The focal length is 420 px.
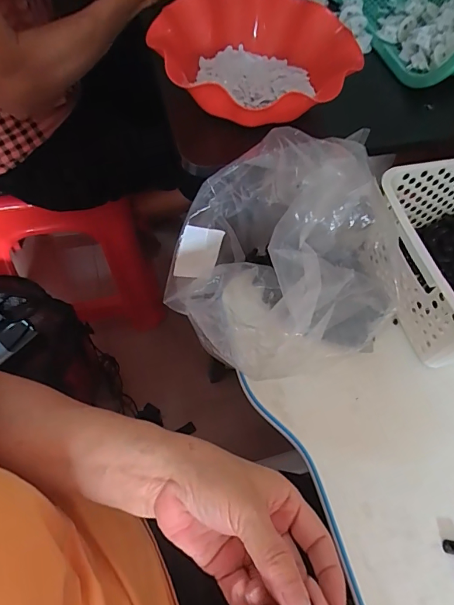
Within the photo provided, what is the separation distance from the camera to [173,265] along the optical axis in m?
0.462

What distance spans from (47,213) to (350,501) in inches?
27.27

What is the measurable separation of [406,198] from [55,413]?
440 millimetres

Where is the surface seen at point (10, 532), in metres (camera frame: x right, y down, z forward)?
(-0.118, 0.125, 0.232)

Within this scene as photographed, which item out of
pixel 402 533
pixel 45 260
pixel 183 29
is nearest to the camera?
pixel 402 533

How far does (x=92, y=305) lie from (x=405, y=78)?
0.822 metres

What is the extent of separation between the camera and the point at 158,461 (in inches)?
10.89

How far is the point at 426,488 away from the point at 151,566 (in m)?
0.268

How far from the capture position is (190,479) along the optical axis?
0.263 meters

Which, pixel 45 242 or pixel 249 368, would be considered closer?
pixel 249 368

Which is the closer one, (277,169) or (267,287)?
(277,169)

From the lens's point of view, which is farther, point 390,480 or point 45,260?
point 45,260

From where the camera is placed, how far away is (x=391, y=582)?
1.187ft

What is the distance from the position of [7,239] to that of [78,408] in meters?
0.644

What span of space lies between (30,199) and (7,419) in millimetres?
555

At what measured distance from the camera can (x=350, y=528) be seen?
382 millimetres

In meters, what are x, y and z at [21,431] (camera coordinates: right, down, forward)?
(-0.148, 0.093, 0.304)

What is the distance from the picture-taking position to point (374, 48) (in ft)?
2.043

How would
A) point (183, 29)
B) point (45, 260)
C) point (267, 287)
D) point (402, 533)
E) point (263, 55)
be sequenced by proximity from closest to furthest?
1. point (402, 533)
2. point (267, 287)
3. point (183, 29)
4. point (263, 55)
5. point (45, 260)

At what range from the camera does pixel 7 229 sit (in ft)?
2.676

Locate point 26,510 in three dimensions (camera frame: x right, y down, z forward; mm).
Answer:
(-119, 123, 252)

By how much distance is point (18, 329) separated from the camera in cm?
74.2

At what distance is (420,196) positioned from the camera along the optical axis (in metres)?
0.501
